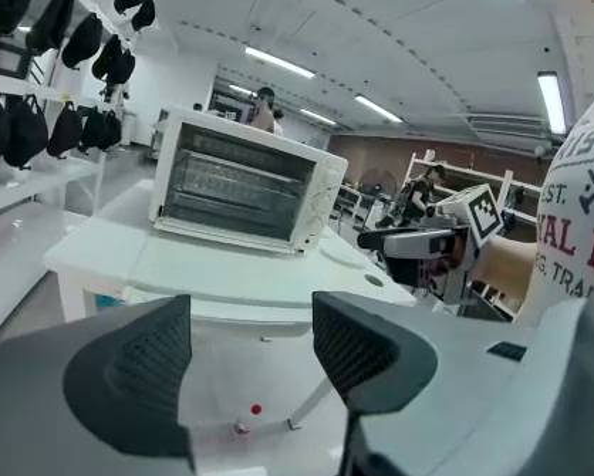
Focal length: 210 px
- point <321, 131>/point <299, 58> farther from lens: point <321, 131>
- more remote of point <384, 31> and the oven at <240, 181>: point <384, 31>
